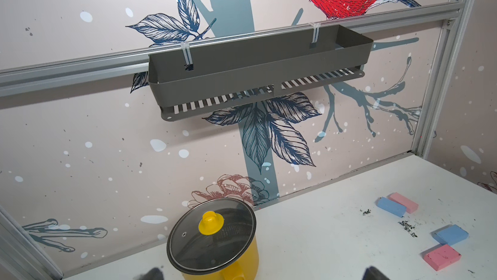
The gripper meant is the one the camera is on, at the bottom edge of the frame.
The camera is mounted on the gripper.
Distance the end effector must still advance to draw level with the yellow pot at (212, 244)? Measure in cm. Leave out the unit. 19.8
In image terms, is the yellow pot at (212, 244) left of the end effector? yes
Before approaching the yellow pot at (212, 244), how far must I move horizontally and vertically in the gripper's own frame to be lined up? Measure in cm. left 8.8, down 20.0
